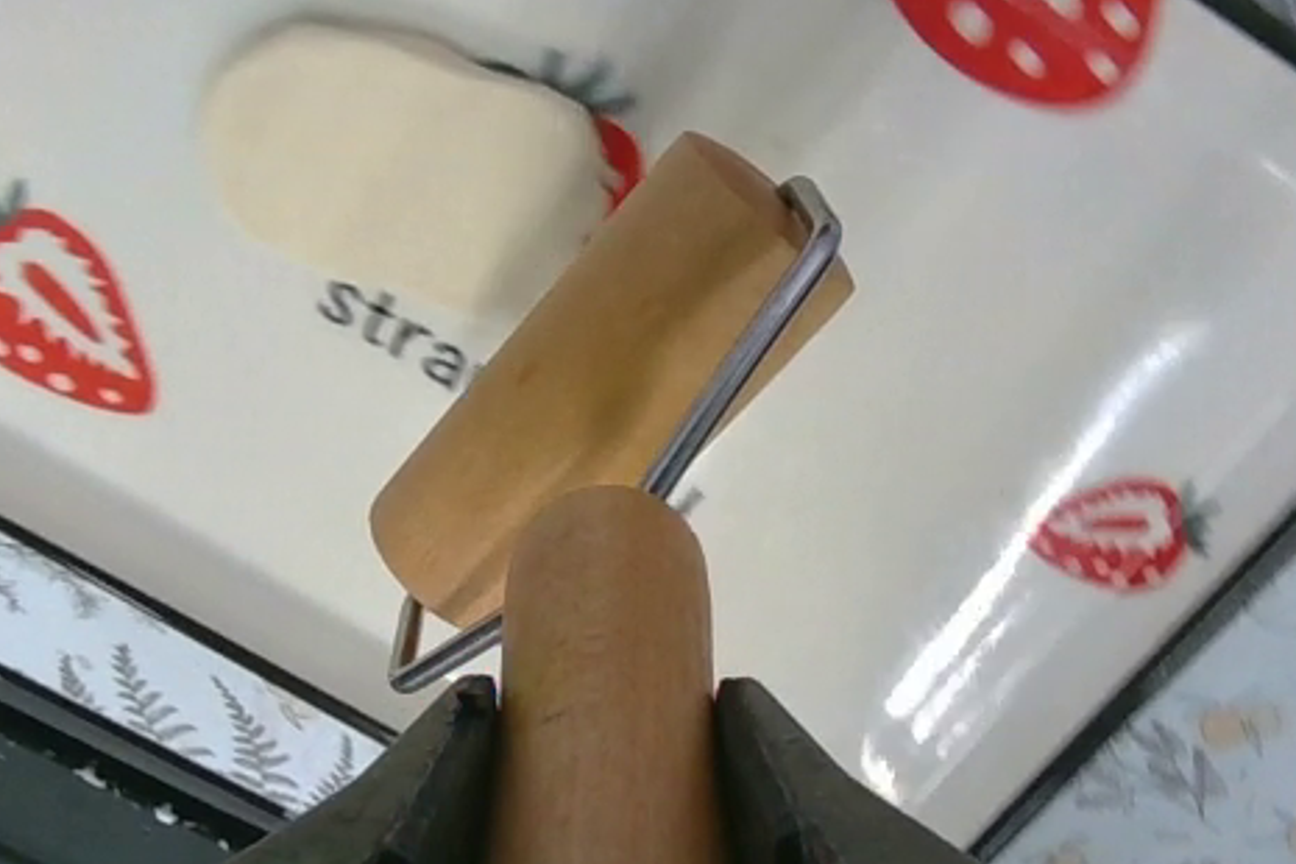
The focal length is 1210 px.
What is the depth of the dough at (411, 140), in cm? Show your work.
Physical size ≈ 6.0 cm
Edges: (353, 279), (450, 51)
Size in the image = √((450 − 353)² + (279 − 51)²) = 248 px
Depth = focal length × physical size ÷ size in the image = 1210 × 6.0 ÷ 248 = 29.3 cm
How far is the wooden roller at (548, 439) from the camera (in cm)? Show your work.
Physical size ≈ 9.5 cm
Edges: (418, 597), (766, 179)
Size in the image = √((766 − 418)² + (597 − 179)²) = 544 px
Depth = focal length × physical size ÷ size in the image = 1210 × 9.5 ÷ 544 = 21.1 cm
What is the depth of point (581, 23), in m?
0.272
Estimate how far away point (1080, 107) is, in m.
0.266
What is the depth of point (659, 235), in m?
0.195
